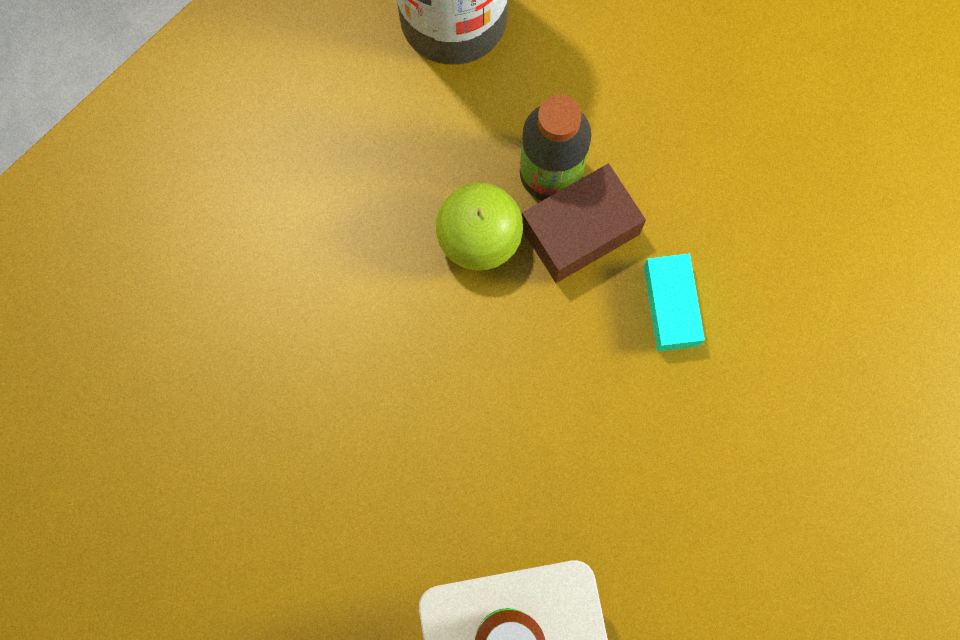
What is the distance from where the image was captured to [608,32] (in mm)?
952

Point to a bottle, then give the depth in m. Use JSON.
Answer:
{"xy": [554, 146], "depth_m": 0.829}

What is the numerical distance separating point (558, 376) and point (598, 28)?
0.290 m

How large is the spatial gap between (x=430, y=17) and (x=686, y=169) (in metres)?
0.233

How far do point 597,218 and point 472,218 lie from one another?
0.097m

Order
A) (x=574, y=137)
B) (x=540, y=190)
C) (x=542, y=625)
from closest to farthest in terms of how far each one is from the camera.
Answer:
(x=542, y=625)
(x=574, y=137)
(x=540, y=190)

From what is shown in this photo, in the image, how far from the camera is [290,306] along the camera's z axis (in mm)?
901

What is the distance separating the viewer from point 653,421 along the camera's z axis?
879 millimetres

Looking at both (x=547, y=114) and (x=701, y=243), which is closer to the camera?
(x=547, y=114)

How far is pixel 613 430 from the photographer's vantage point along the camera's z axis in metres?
0.878

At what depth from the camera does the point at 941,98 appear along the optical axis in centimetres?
93.7

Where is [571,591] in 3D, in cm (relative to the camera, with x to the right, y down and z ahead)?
(6.1, 18.1, 77.8)

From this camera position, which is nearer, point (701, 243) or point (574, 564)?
point (574, 564)

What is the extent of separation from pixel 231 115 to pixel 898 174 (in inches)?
20.93

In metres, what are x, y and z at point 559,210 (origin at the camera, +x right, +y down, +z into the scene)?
(0.060, -0.082, 0.878)

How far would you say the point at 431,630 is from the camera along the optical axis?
77.3 cm

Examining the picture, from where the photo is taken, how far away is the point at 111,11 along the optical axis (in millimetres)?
1714

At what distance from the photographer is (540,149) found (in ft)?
2.741
